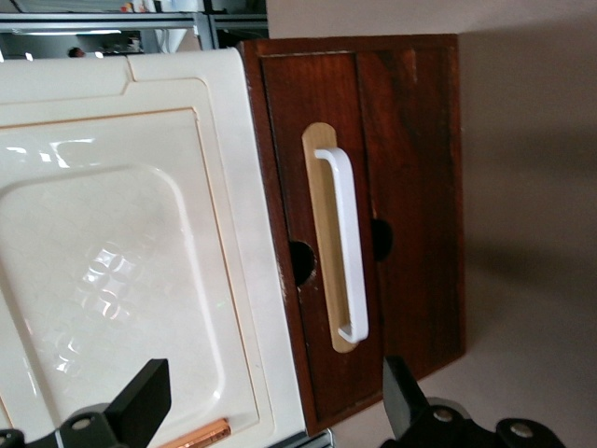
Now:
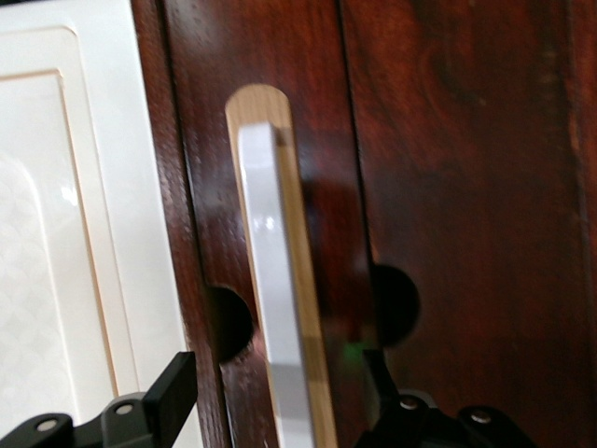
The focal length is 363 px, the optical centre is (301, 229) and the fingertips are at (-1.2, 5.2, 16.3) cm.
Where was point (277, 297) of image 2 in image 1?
[353, 246]
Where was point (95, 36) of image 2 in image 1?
[219, 86]
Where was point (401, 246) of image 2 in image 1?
[386, 209]
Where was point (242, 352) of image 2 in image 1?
[309, 277]
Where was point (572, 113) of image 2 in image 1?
[451, 139]
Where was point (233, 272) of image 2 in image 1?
[305, 231]
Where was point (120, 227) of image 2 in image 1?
[238, 212]
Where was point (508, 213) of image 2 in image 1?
[428, 188]
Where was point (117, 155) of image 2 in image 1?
[235, 166]
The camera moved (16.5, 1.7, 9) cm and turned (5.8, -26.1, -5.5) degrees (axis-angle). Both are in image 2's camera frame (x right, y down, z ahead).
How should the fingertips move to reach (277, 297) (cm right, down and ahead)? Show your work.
Match in image 1: (353, 246)
Lens distortion: small
With the camera's turn undone = (353, 246) rotated by (-5.8, 26.1, 5.5) degrees = (545, 306)
Disparity in x = 545 - 277 = 268 px
Pixels from centre = 545 - 301 = 244 px
Depth = (focal length × move right - pixels from centre × move ahead) / disparity = (363 × 16.5 - 244 × 9) / 268 = (5989.5 - 2196) / 268 = 3793.5 / 268 = 14.2 cm
Right of the camera = (x - centre x) × depth / focal length = (277 - 301) × 14.2 / 363 = -0.9 cm
Down from the camera = (y - centre y) × depth / focal length = (297 - 229) × 14.2 / 363 = 2.7 cm
From the fingertips = (right, down, depth) - fingertips = (-0.9, 2.7, 14.2) - (-1.2, 5.2, 16.3) = (0.3, -2.5, -2.1) cm
Would the fingertips close on that exact spot? no
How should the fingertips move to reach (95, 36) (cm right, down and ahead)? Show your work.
Match in image 1: (219, 86)
Lens distortion: small
With the camera's turn undone = (219, 86) rotated by (-5.8, 26.1, 5.5) degrees = (399, 127)
Disparity in x = 399 - 95 = 304 px
Pixels from centre = 399 - 301 = 98 px
Depth = (focal length × move right - pixels from centre × move ahead) / disparity = (363 × 16.5 - 98 × 9) / 304 = (5989.5 - 882) / 304 = 5107.5 / 304 = 16.8 cm
Right of the camera = (x - centre x) × depth / focal length = (95 - 301) × 16.8 / 363 = -9.5 cm
Down from the camera = (y - centre y) × depth / focal length = (36 - 229) × 16.8 / 363 = -8.9 cm
From the fingertips = (right, down, depth) - fingertips = (-9.5, -8.9, 16.8) - (-1.2, 5.2, 16.3) = (-8.3, -14.1, 0.5) cm
Would the fingertips close on that exact spot? no
